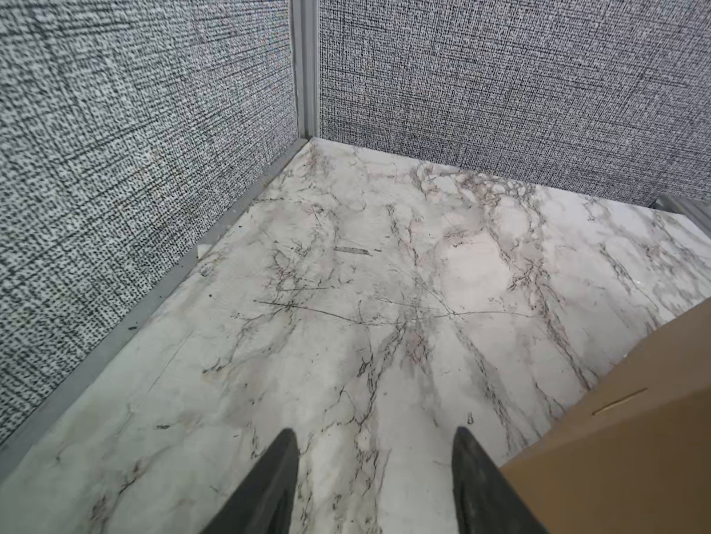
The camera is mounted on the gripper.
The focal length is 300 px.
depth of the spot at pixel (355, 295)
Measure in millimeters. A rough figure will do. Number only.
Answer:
291
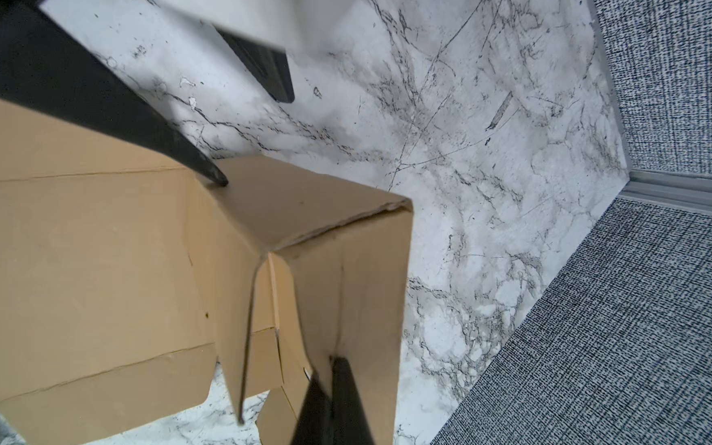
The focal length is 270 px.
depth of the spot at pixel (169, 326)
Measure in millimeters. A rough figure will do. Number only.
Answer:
204
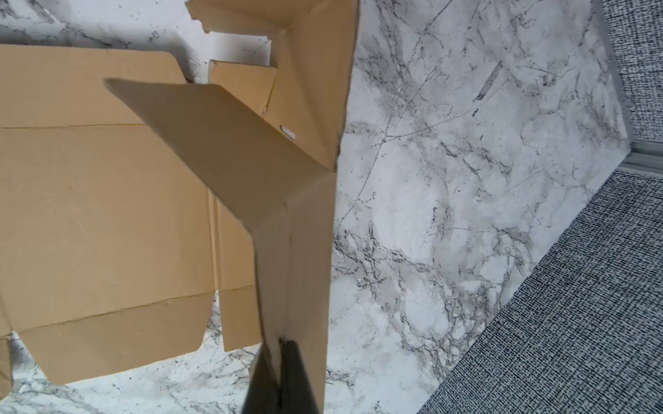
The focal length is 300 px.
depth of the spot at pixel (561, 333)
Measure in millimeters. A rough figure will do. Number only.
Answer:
513
